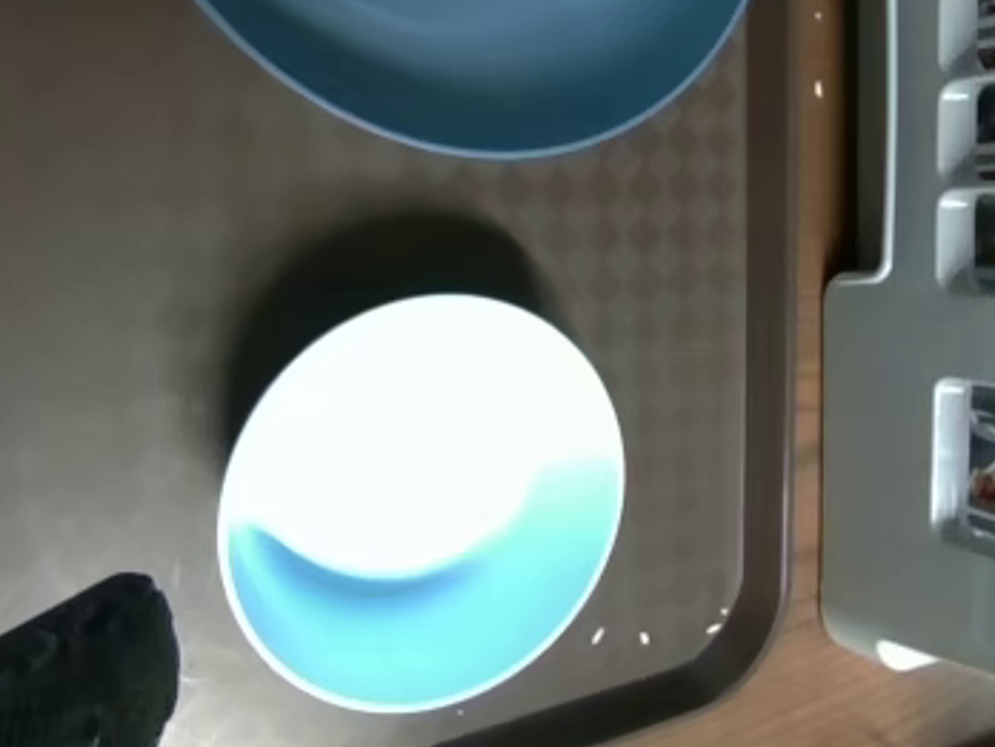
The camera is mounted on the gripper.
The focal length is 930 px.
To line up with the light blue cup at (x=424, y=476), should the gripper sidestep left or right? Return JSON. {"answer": "left"}
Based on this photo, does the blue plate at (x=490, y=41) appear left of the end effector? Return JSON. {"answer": true}
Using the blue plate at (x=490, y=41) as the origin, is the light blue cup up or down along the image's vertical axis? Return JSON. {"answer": "down"}
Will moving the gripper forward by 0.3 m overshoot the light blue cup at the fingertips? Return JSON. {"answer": true}
